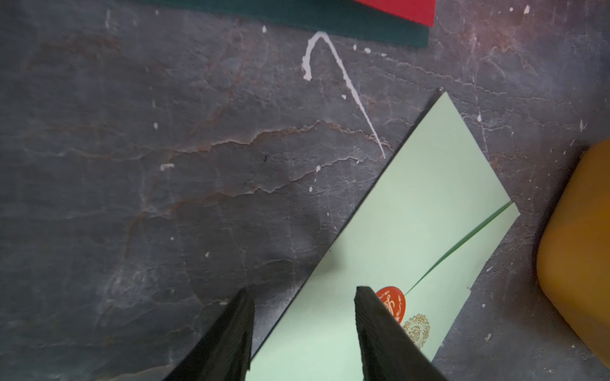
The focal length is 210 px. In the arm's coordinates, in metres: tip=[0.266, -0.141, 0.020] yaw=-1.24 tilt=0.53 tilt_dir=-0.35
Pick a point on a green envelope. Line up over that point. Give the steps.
Green envelope: at (418, 241)
Spot straight below the gripper: (297, 291)
Gap right in the image ≈ 0.075 m
Gap up in the image ≈ 0.015 m
Image right, in the arm's axes = (cos(yaw), sin(yaw)) = (cos(-1.24), sin(-1.24)) = (0.325, -0.946)
Image up, in the arm's axes = (-sin(yaw), cos(yaw)) = (0.946, 0.325)
Move = gap right × image right + gap up × image up = 0.075 × (0.325, -0.946) + 0.015 × (0.946, 0.325) = (0.039, -0.066) m
New position = tip + move = (0.266, -0.141) + (0.039, -0.066) = (0.305, -0.207) m
Length of the move = √(0.039² + (-0.066)²) = 0.077 m
Already lined up (within 0.02 m)? 0.077 ≥ 0.02, so no
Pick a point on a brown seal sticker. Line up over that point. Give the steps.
Brown seal sticker: at (390, 295)
Spot straight below the gripper: (297, 291)
Gap right in the image ≈ 0.056 m
Gap up in the image ≈ -0.014 m
Image right, in the arm's axes = (cos(yaw), sin(yaw)) = (cos(-1.24), sin(-1.24)) = (0.325, -0.946)
Image up, in the arm's axes = (-sin(yaw), cos(yaw)) = (0.946, 0.325)
Move = gap right × image right + gap up × image up = 0.056 × (0.325, -0.946) + (-0.014) × (0.946, 0.325) = (0.005, -0.058) m
New position = tip + move = (0.266, -0.141) + (0.005, -0.058) = (0.271, -0.199) m
Length of the move = √(0.005² + (-0.058)²) = 0.058 m
Already lined up (within 0.02 m)? 0.058 ≥ 0.02, so no
